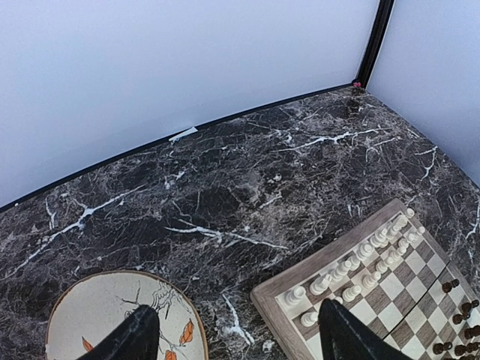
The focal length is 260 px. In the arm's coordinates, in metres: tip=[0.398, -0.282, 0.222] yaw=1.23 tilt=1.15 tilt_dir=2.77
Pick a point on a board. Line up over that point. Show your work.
Board: pixel (406, 296)
Spot straight below the gripper: (225, 352)
Offset right in the image ≈ 0.234 m
Offset up in the image ≈ 0.041 m
Image right, in the arm's axes = (cos(yaw), sin(yaw)) = (cos(1.23), sin(1.23)) = (0.334, 0.942)
Image up, in the arm's axes = (-sin(yaw), cos(yaw)) = (-0.942, 0.334)
Move = offset right · image right + offset up · image up = 0.234 · (0.334, 0.942) + 0.041 · (-0.942, 0.334) = (0.040, 0.234) m
New position = tip + move = (0.398, -0.282) + (0.040, 0.234) = (0.438, -0.048) m
Distance to move = √(0.040² + 0.234²) = 0.237 m
Lined up already (within 0.02 m)? 0.237 ≥ 0.02, so no
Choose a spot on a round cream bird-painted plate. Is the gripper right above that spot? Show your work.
Round cream bird-painted plate: pixel (94, 307)
Spot straight below the gripper: (225, 352)
Offset right in the image ≈ -0.160 m
Offset up in the image ≈ 0.036 m
Image right, in the arm's axes = (cos(yaw), sin(yaw)) = (cos(1.23), sin(1.23)) = (0.334, 0.942)
Image up, in the arm's axes = (-sin(yaw), cos(yaw)) = (-0.942, 0.334)
Move = offset right · image right + offset up · image up = -0.160 · (0.334, 0.942) + 0.036 · (-0.942, 0.334) = (-0.087, -0.139) m
New position = tip + move = (0.398, -0.282) + (-0.087, -0.139) = (0.311, -0.421) m
Distance to move = √((-0.087)² + (-0.139)²) = 0.164 m
Lined up (within 0.02 m)? 0.164 ≥ 0.02, so no
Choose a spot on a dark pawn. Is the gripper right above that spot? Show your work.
Dark pawn: pixel (447, 286)
Spot straight below the gripper: (225, 352)
Offset right in the image ≈ 0.312 m
Offset up in the image ≈ 0.038 m
Image right, in the arm's axes = (cos(yaw), sin(yaw)) = (cos(1.23), sin(1.23)) = (0.334, 0.942)
Image up, in the arm's axes = (-sin(yaw), cos(yaw)) = (-0.942, 0.334)
Move = offset right · image right + offset up · image up = 0.312 · (0.334, 0.942) + 0.038 · (-0.942, 0.334) = (0.068, 0.307) m
New position = tip + move = (0.398, -0.282) + (0.068, 0.307) = (0.466, 0.025) m
Distance to move = √(0.068² + 0.307²) = 0.314 m
Lined up (within 0.02 m)? 0.314 ≥ 0.02, so no
